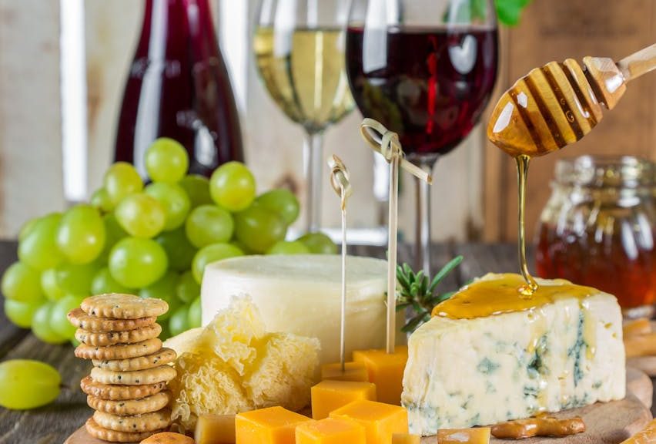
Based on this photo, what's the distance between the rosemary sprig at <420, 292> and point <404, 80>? 14.4 cm
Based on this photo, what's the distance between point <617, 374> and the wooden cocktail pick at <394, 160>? 15.0 cm
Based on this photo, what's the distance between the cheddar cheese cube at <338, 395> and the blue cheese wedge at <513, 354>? 9.0 cm
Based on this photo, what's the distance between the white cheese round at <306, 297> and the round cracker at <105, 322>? 12.3 cm
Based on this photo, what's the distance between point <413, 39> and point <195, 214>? 15.7 cm
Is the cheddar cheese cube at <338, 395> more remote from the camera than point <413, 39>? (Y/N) N
